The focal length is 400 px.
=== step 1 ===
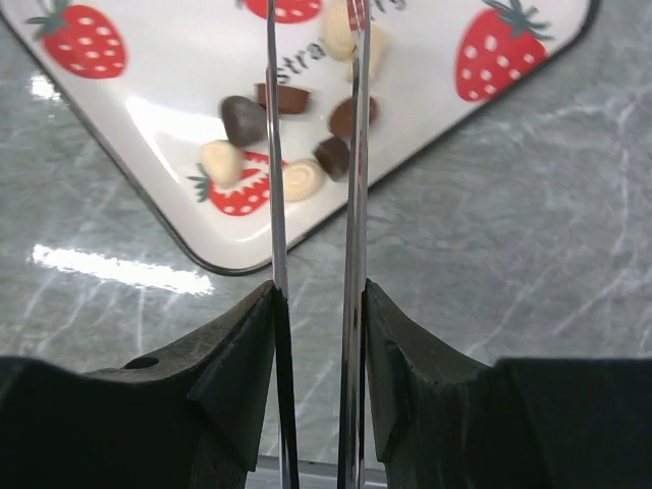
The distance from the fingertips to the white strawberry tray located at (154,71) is 219 millimetres.
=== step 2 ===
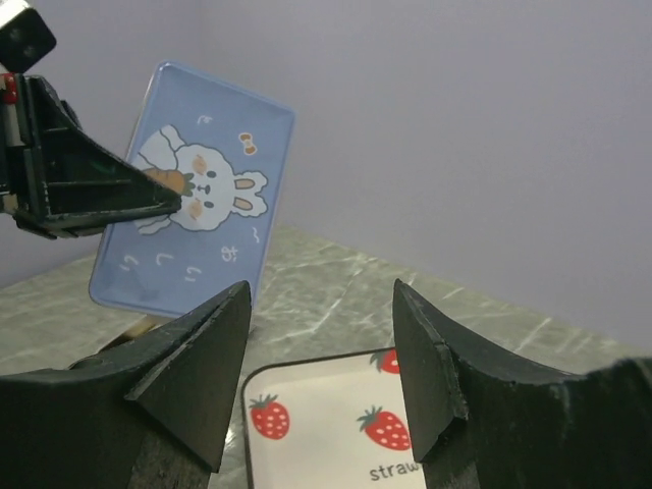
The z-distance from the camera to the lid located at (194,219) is 297 millimetres.
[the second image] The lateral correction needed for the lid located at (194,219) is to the left.
